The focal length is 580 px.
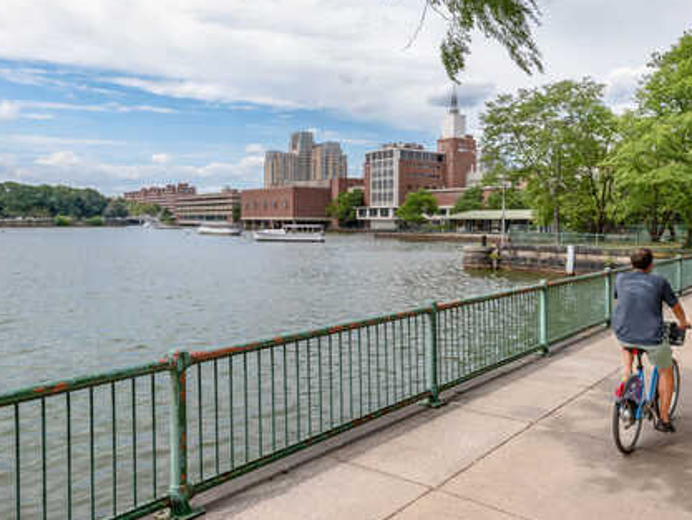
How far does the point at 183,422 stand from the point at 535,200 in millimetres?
48996

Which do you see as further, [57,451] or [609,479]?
[57,451]

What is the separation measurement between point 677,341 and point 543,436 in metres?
1.60

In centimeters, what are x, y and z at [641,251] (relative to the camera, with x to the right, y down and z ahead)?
(277, -8, 531)

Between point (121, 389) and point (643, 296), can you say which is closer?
point (643, 296)

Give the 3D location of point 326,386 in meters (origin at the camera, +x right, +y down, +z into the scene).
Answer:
(-0.42, 2.78, 12.86)

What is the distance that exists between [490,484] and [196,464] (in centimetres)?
567

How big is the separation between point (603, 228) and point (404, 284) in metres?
26.8

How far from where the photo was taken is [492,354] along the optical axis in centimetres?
870

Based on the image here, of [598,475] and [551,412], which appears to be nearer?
[598,475]

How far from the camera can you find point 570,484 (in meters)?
4.70

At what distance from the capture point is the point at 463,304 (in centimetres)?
745

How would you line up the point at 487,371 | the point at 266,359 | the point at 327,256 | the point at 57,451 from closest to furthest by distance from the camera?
the point at 487,371
the point at 57,451
the point at 266,359
the point at 327,256

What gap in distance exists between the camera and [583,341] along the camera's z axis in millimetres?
10549

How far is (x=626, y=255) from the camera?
36.7 metres

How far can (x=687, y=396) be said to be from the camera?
23.3 feet

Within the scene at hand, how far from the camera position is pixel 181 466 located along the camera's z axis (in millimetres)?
4367

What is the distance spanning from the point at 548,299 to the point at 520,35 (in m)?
4.67

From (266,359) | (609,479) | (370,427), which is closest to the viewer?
(609,479)

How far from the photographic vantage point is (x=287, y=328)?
21.7 m

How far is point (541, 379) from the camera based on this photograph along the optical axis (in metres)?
8.02

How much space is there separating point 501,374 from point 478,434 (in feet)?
8.37

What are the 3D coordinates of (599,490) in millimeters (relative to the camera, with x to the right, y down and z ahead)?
(2045, 1855, 4576)
